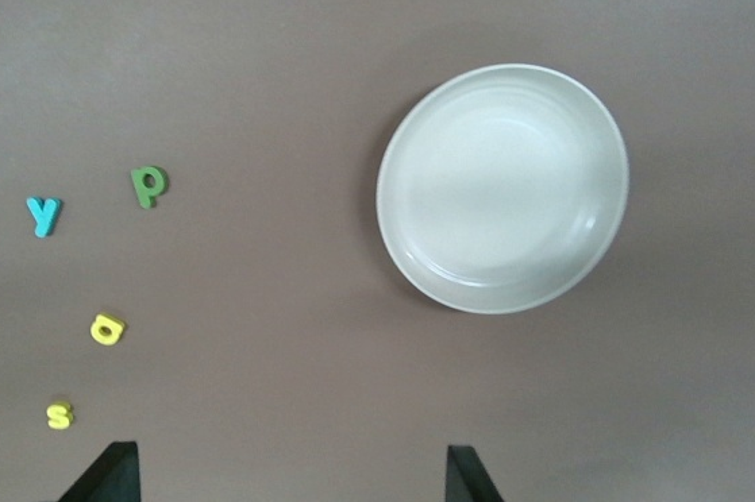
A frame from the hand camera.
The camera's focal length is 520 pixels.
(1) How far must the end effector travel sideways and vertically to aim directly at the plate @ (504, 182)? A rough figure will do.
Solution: right by 15 cm, up by 10 cm
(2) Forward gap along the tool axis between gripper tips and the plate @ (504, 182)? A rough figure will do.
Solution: 27 cm
